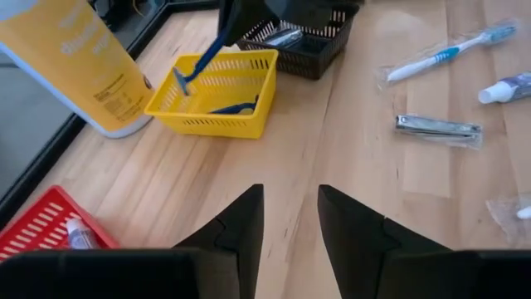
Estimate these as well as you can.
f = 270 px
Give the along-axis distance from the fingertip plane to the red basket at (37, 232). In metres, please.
0.15 metres

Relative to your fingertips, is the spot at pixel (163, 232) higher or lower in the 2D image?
lower

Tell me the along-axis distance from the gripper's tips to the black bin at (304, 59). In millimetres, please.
261 millimetres

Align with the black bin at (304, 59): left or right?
right

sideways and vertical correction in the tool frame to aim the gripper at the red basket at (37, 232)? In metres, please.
0.27 metres to the left; 0.13 metres down

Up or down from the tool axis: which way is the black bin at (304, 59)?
up

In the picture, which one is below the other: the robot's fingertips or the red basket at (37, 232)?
the red basket at (37, 232)

